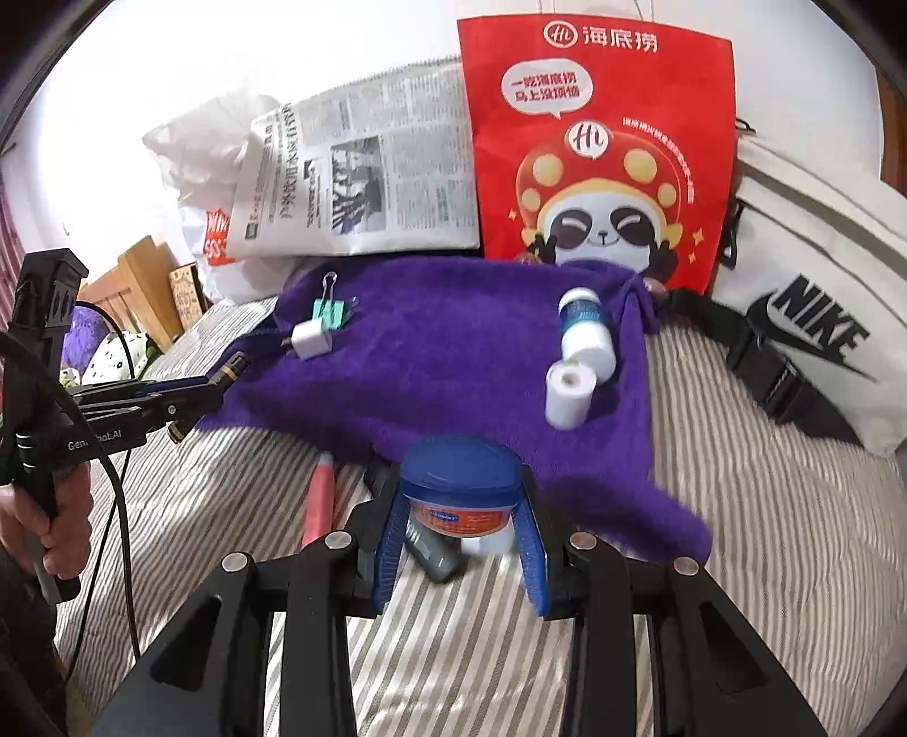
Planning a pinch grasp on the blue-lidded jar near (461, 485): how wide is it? 1.4 inches.
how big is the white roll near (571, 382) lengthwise 1.6 inches.
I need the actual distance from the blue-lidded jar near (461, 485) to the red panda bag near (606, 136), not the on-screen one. 10.9 inches.
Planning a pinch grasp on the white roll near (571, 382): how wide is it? 1.0 inches.
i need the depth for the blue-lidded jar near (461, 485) 3.7 inches.
